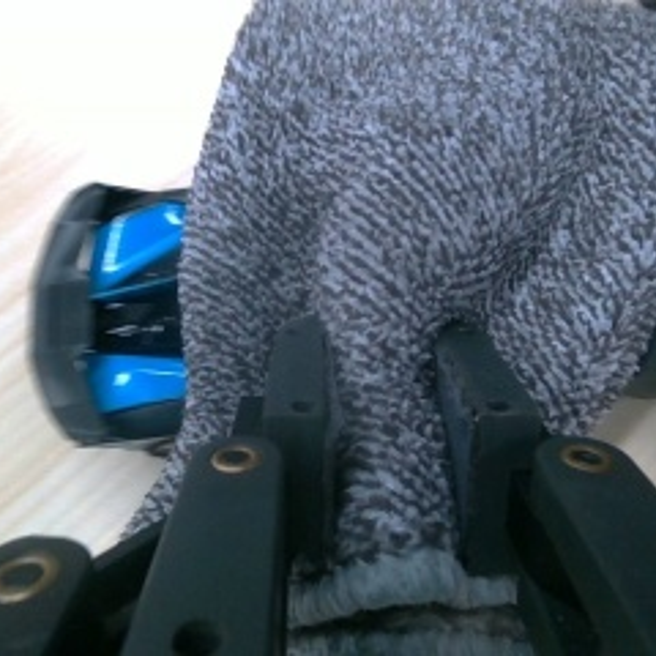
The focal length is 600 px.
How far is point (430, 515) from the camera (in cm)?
8.2
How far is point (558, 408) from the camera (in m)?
0.096
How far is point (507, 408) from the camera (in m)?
0.076
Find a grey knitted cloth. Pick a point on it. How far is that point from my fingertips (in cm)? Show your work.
Where the fingertips would meet: pixel (368, 367), depth ~ 11.4 cm
Grey knitted cloth: pixel (446, 170), depth ~ 9.7 cm
Ahead = object depth - fingertip depth = 9.7 - 11.4 = -1.7 cm
Right of the fingertips ~ 1.1 cm
Down from the fingertips ~ -3.3 cm
Distance = sqrt(ahead**2 + right**2 + down**2) = sqrt((-1.7)**2 + 1.1**2 + (-3.3)**2) = 3.9 cm
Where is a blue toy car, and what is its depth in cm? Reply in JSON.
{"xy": [105, 321], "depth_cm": 14.1}
